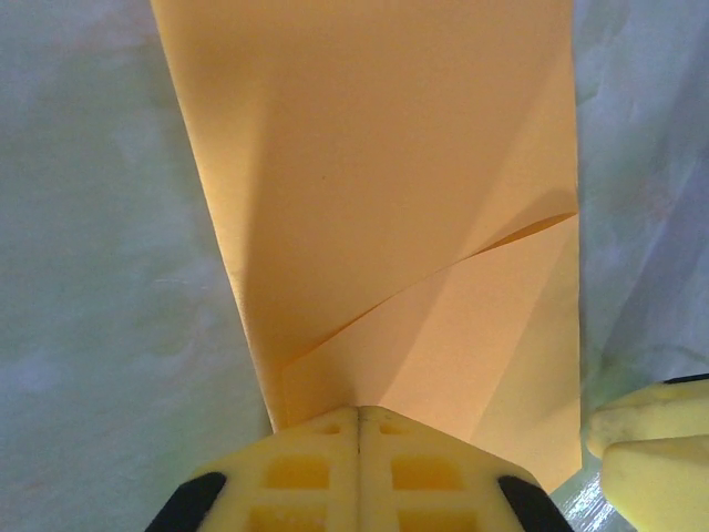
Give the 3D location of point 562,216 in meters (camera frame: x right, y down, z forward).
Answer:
(0.058, -0.014, 0.120)

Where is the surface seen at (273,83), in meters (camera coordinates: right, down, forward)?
(-0.013, -0.029, 0.069)

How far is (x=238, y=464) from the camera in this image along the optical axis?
0.07 m

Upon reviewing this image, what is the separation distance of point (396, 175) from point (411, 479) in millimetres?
55

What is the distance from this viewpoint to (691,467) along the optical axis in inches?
3.97

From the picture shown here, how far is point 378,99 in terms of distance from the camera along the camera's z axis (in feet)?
0.26

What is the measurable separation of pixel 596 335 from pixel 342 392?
0.10 metres

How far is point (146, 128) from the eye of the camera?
0.06 m

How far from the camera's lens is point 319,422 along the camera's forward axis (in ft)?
0.27

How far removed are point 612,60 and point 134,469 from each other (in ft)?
0.49

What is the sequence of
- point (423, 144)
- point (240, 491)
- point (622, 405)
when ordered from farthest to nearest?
point (622, 405)
point (423, 144)
point (240, 491)

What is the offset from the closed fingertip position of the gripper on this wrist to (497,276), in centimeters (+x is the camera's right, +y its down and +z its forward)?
(3.5, -2.7, 1.5)

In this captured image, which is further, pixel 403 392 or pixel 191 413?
pixel 403 392

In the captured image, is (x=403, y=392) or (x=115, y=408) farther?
(x=403, y=392)

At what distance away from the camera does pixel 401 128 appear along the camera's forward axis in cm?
8.4

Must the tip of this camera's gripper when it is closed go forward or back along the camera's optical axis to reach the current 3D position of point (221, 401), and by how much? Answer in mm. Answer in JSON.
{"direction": "back", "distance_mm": 18}

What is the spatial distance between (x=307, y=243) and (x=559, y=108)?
7.7 cm

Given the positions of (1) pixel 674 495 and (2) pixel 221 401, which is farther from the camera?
(1) pixel 674 495

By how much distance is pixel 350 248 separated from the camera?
8.4 cm

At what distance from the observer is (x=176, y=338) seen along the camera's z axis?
70 mm

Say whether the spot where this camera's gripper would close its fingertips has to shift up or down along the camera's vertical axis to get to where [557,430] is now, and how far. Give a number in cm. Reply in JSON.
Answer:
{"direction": "down", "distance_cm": 2.6}

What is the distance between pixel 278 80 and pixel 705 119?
17.0 cm

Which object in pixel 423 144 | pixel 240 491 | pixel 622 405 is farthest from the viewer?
pixel 622 405

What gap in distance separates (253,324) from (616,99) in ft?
0.40

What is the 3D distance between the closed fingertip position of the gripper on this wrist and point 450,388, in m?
0.03

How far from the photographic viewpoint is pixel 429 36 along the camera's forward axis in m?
0.08

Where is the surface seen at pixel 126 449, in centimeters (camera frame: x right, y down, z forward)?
(-3.7, 3.0, 6.9)
